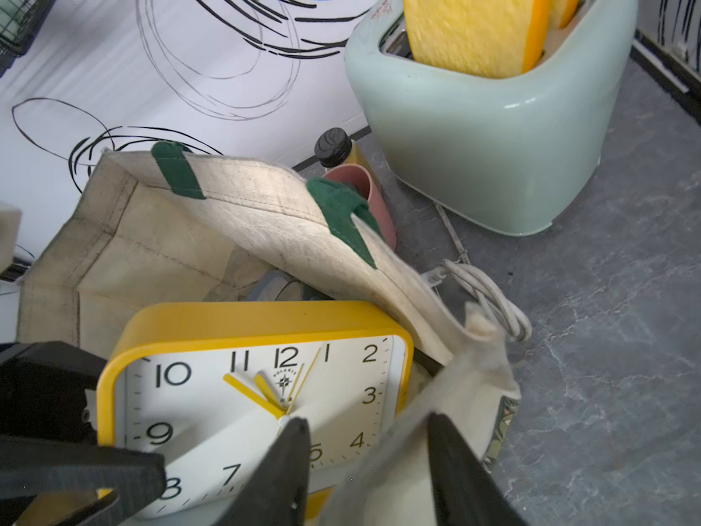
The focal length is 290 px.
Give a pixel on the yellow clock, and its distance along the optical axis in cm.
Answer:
(257,396), 13.9 cm

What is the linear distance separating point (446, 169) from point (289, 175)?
16.9cm

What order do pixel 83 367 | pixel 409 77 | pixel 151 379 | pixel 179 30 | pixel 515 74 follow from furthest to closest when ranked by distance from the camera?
pixel 179 30, pixel 409 77, pixel 515 74, pixel 83 367, pixel 151 379

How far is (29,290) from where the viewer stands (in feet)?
0.78

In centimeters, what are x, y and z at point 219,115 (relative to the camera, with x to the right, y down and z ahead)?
(-20.6, -21.9, 48.0)

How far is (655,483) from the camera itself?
0.19 metres

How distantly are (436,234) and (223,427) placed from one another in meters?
0.28

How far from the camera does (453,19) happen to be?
7.69 inches

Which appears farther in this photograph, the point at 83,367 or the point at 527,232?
the point at 527,232

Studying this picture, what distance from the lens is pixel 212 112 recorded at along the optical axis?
0.48m

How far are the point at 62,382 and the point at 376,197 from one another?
0.804 feet

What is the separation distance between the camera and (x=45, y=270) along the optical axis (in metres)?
0.24

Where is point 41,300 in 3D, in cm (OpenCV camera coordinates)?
(-23.3, 2.7, 23.7)

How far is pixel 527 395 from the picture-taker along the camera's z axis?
0.25 meters

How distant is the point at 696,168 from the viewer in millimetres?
244

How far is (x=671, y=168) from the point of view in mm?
253

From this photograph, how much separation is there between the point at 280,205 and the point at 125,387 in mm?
106

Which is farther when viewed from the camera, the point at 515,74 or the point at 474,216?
the point at 474,216
